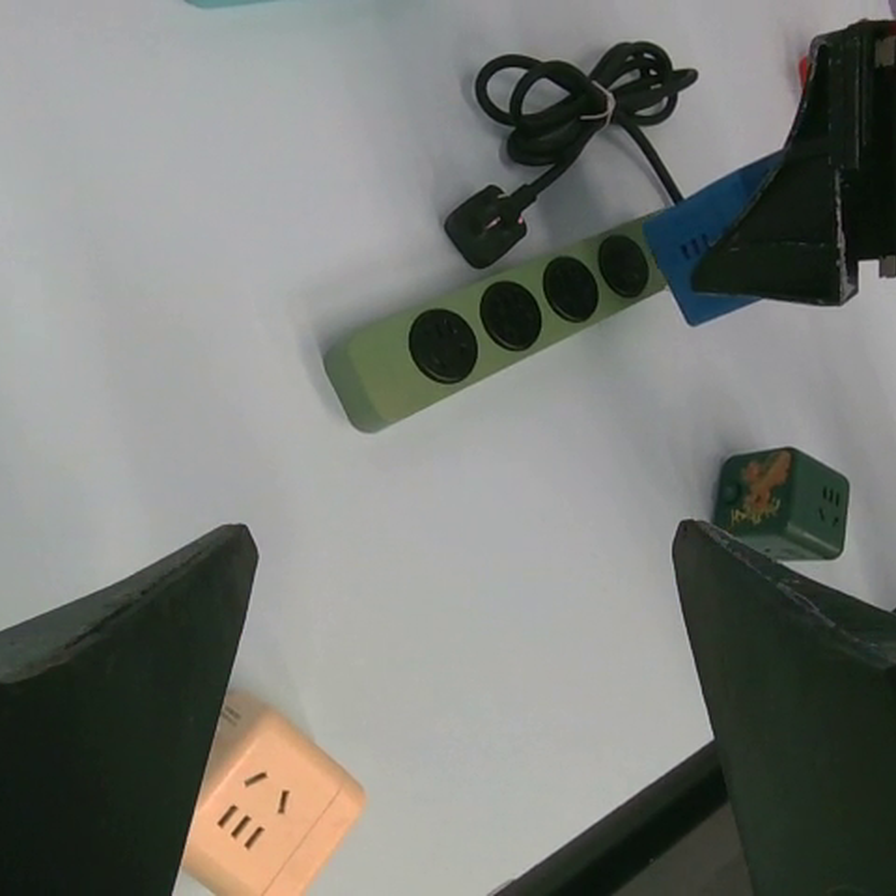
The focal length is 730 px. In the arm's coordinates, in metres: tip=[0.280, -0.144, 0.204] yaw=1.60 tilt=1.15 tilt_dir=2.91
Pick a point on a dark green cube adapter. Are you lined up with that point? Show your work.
Dark green cube adapter: pixel (781, 499)
Going straight down, the gripper lands at: (245, 573)
Error right in the image: about 0.298 m
Error up in the image: about 0.043 m
Image right, in the arm's axes = (cos(yaw), sin(yaw)) = (cos(1.60), sin(1.60)) = (-0.029, 1.000)
Image up, in the arm's axes = (-sin(yaw), cos(yaw)) = (-1.000, -0.029)
Move = error right * image right + error up * image up = 0.298 * (-0.029, 1.000) + 0.043 * (-1.000, -0.029) = (-0.052, 0.297) m
Target = tip + move = (0.280, -0.144) + (-0.052, 0.297) = (0.228, 0.153) m
Distance to move = sqrt((-0.052)^2 + 0.297^2) = 0.302 m
Lined up (within 0.02 m)? 0.302 >= 0.02, so no
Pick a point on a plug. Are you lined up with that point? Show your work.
Plug: pixel (486, 224)
Going straight down, the gripper lands at: (245, 573)
Error right in the image: about 0.110 m
Error up in the image: about 0.182 m
Image right, in the arm's axes = (cos(yaw), sin(yaw)) = (cos(1.60), sin(1.60)) = (-0.029, 1.000)
Image up, in the arm's axes = (-sin(yaw), cos(yaw)) = (-1.000, -0.029)
Move = error right * image right + error up * image up = 0.110 * (-0.029, 1.000) + 0.182 * (-1.000, -0.029) = (-0.185, 0.105) m
Target = tip + move = (0.280, -0.144) + (-0.185, 0.105) = (0.095, -0.039) m
Distance to move = sqrt((-0.185)^2 + 0.105^2) = 0.213 m
Lined up (within 0.02 m)? 0.213 >= 0.02, so no
